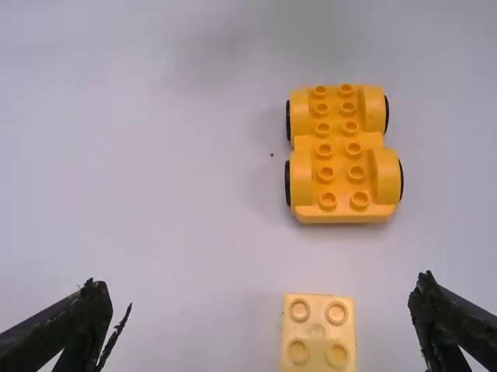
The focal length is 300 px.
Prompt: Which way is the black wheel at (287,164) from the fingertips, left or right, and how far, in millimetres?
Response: I'd say 18 millimetres to the right.

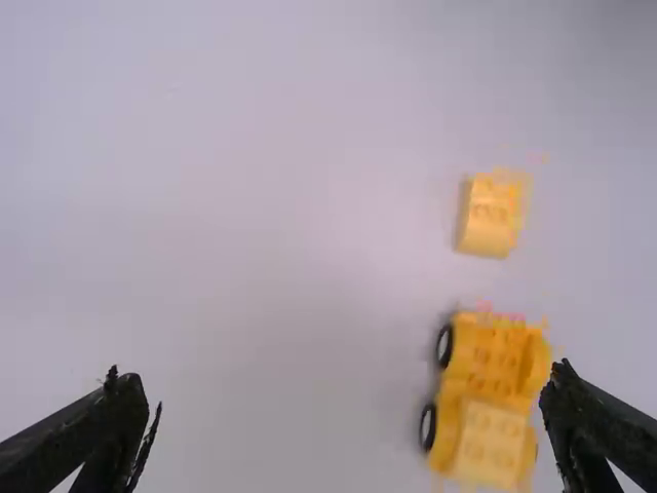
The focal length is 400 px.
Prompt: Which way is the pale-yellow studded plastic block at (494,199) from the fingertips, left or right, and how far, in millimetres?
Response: I'd say 93 millimetres to the right.

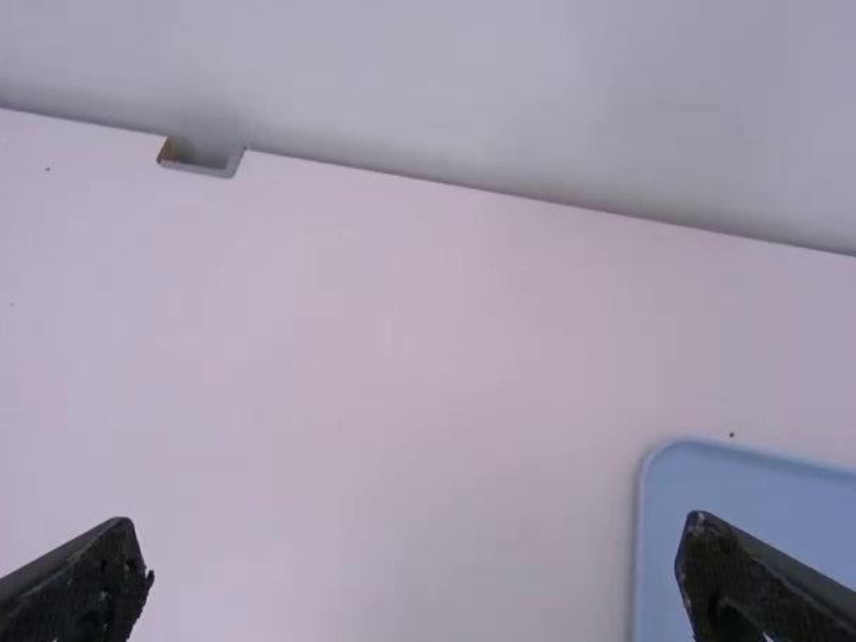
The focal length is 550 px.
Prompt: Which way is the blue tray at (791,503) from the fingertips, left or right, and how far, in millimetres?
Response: I'd say 232 millimetres to the right.

